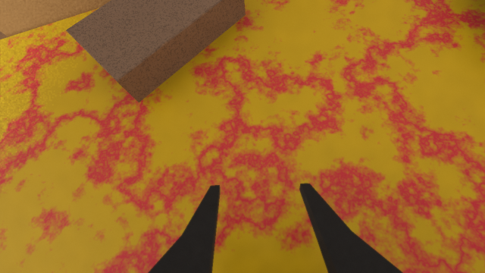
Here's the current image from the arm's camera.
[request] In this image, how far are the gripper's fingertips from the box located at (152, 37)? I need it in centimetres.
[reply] The fingertips are 14.4 cm from the box located at (152, 37).
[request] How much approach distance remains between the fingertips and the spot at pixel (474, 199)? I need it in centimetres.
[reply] Approximately 0.9 cm.
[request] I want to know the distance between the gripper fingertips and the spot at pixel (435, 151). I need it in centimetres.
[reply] The gap is 13.0 cm.
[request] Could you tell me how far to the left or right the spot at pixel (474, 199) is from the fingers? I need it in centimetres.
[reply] Something like 13.8 cm to the right.
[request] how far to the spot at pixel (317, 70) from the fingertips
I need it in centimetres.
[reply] Approximately 12.0 cm.
